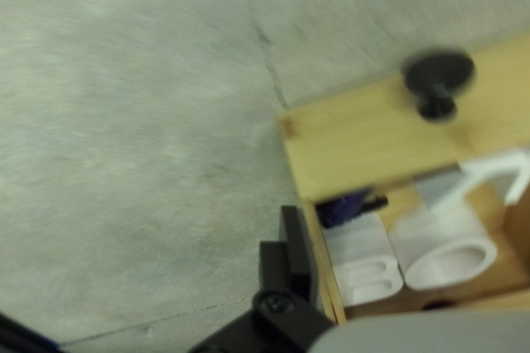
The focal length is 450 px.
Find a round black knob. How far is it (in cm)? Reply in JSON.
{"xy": [439, 72], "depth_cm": 19.6}
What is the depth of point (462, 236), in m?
0.301
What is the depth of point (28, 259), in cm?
35.2
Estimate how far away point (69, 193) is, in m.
0.298
